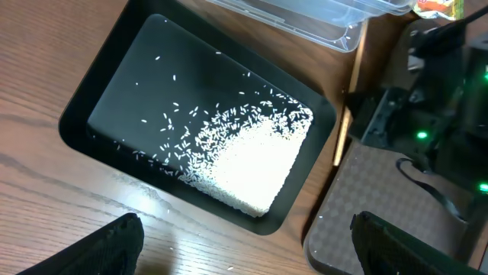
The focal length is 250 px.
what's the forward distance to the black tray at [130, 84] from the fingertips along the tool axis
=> The black tray at [130, 84] is 0.222 m ahead.
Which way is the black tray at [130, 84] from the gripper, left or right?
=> The answer is left.
